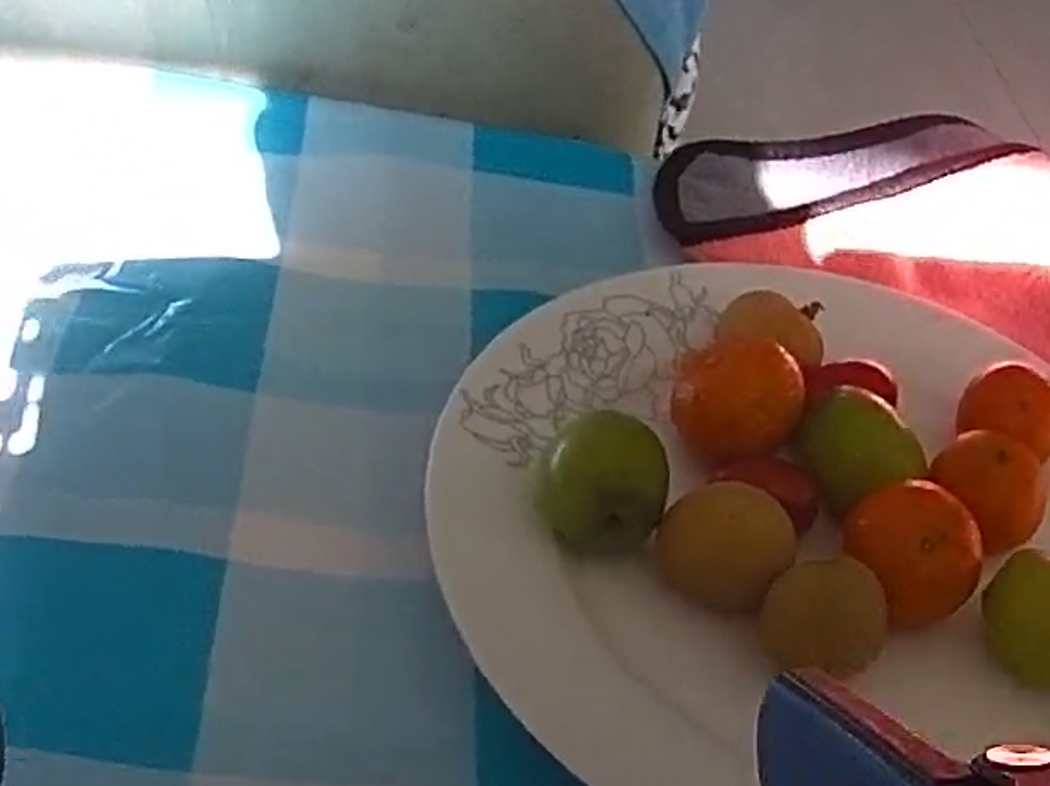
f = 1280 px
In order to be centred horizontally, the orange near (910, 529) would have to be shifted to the left.
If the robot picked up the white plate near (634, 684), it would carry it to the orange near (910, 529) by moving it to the right in the frame.
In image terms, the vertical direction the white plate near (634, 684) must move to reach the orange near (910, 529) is up.
